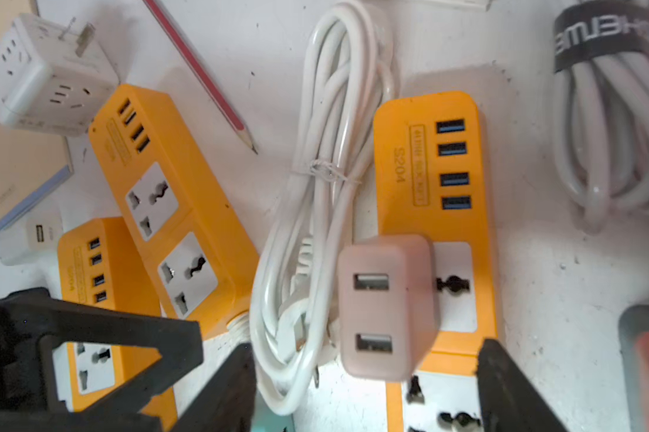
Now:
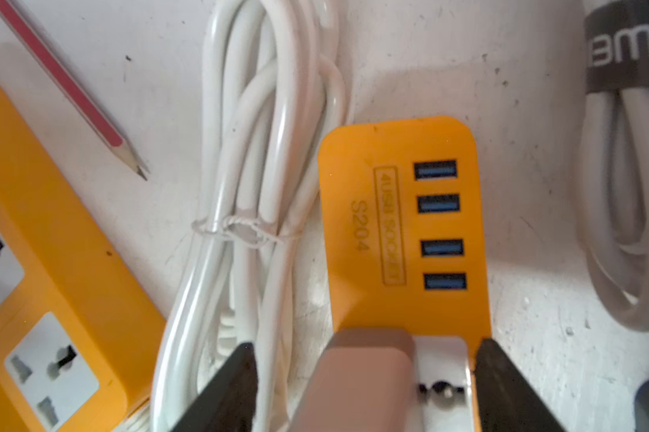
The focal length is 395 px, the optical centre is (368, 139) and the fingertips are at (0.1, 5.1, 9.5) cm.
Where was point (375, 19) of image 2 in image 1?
[417, 39]
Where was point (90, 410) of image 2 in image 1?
[210, 301]
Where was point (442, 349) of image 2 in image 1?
[453, 251]
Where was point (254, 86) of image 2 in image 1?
[335, 76]
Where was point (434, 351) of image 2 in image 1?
[448, 254]
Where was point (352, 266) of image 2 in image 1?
[393, 193]
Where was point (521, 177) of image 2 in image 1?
[522, 146]
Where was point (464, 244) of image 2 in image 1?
[469, 176]
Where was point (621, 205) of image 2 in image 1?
[572, 141]
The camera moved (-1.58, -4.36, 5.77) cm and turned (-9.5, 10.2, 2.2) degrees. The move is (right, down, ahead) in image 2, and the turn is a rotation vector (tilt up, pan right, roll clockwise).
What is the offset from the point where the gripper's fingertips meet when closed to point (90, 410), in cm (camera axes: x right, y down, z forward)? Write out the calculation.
Match in image 1: (210, 301)
Lens distortion: small
With the camera's turn undone = (210, 301) rotated by (9.5, -10.2, -2.2) degrees = (139, 247)
Disparity in y = 247 - 410 = -163 px
Pixels from centre = 247 - 139 = 108 px
Depth = (focal length * move down - pixels from centre * move ahead) / disparity = (395 * (-4.36) - 108 * 5.77) / (-163) = (-1722.2 - 623.16) / (-163) = -2345.36 / (-163) = 14.4 cm
Right of the camera ≈ -10.1 cm
Down from the camera ≈ 9.3 cm
From the fingertips = (right, down, depth) - fingertips = (-10.1, 9.3, 14.4) - (0.1, 5.1, 9.5) = (-10.2, 4.2, 4.9) cm
Between the fingers? no
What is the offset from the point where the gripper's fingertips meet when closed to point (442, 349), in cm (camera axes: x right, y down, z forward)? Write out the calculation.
Match in image 1: (453, 251)
Lens distortion: small
With the camera's turn undone = (453, 251) rotated by (9.5, -10.2, -2.2) degrees = (383, 179)
Disparity in y = 179 - 349 = -170 px
Pixels from centre = 179 - 139 = 40 px
Depth = (focal length * move down - pixels from centre * move ahead) / disparity = (395 * (-4.36) - 40 * 5.77) / (-170) = (-1722.2 - 230.8) / (-170) = -1953 / (-170) = 11.5 cm
Right of the camera ≈ 2.2 cm
Down from the camera ≈ 5.7 cm
From the fingertips = (right, down, depth) - fingertips = (2.2, 5.7, 11.5) - (0.1, 5.1, 9.5) = (2.1, 0.6, 2.0) cm
Between the fingers? no
